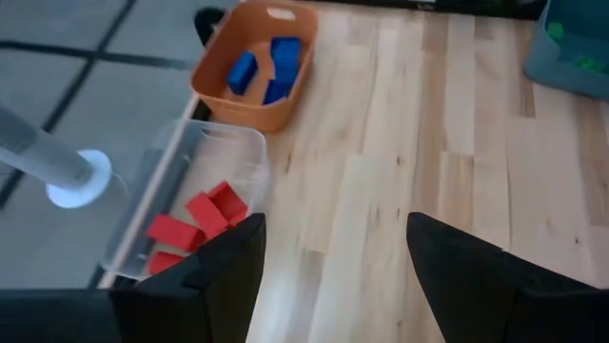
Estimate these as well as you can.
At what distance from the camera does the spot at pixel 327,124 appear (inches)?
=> 18.6
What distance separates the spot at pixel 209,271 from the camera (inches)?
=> 2.6
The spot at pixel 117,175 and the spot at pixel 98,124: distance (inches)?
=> 13.8
